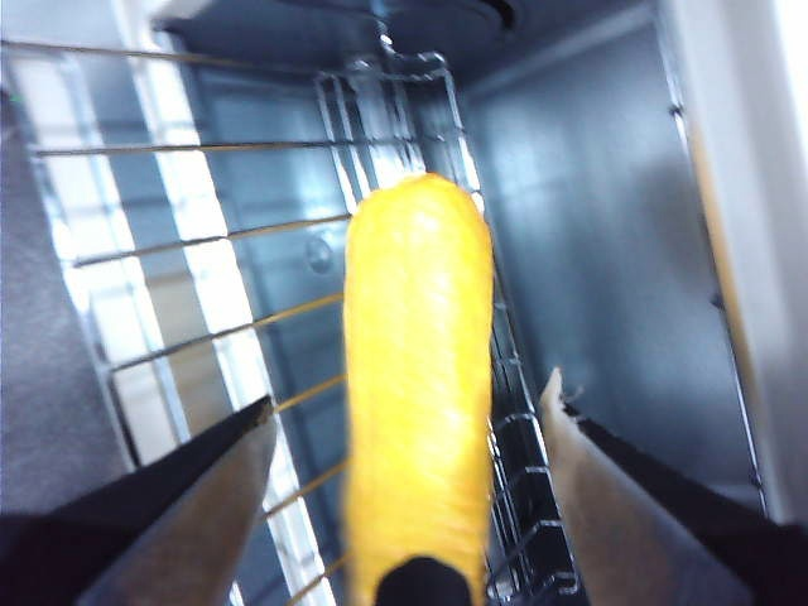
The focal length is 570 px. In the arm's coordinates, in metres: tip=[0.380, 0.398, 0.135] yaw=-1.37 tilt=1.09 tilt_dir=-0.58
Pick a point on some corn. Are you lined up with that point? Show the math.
Corn: at (417, 393)
Where the gripper would land, going straight down: (413, 411)
Error right in the picture: about -0.014 m
Error up in the picture: about 0.001 m
Picture right, in the arm's axes = (cos(yaw), sin(yaw)) = (cos(-1.37), sin(-1.37)) = (0.199, -0.980)
Picture up, in the arm's axes = (-sin(yaw), cos(yaw)) = (0.980, 0.199)
Move = error right * picture right + error up * picture up = -0.014 * (0.199, -0.980) + 0.001 * (0.980, 0.199) = (-0.002, 0.014) m
Target = tip + move = (0.380, 0.398) + (-0.002, 0.014) = (0.378, 0.412) m
Distance to move = sqrt((-0.002)^2 + 0.014^2) = 0.014 m
Lined up (within 0.02 m)? 0.014 < 0.02, so yes
